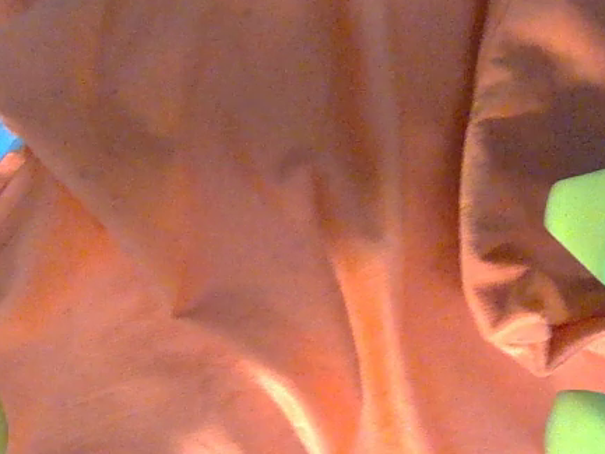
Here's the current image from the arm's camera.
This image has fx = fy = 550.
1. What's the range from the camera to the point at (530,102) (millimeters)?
The point at (530,102) has a depth from the camera of 234 millimeters.
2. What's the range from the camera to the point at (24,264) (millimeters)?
The point at (24,264) has a depth from the camera of 212 millimeters.
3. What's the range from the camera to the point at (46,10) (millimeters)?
The point at (46,10) has a depth from the camera of 218 millimeters.
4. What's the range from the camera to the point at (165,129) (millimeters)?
The point at (165,129) has a depth from the camera of 224 millimeters.
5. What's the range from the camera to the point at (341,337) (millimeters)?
The point at (341,337) has a depth from the camera of 229 millimeters.
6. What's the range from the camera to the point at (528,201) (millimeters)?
The point at (528,201) has a depth from the camera of 227 millimeters.
